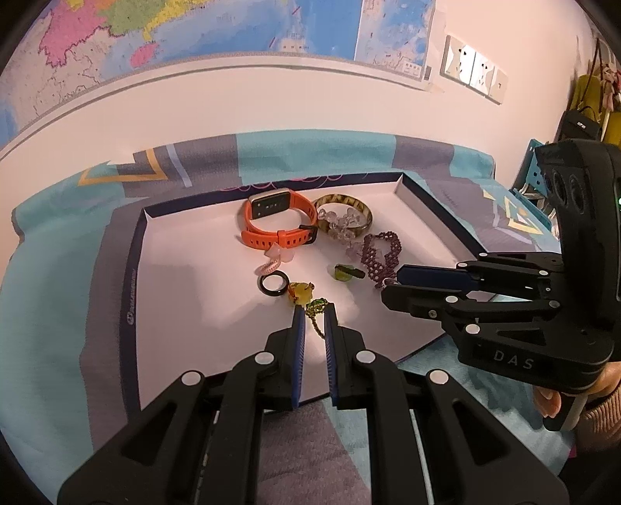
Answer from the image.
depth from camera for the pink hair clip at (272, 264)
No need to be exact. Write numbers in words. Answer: Seven inches
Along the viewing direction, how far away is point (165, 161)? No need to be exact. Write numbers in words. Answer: Ten inches
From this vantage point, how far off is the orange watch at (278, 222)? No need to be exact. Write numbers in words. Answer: Nine inches
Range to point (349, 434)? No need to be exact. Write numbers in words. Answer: Four inches
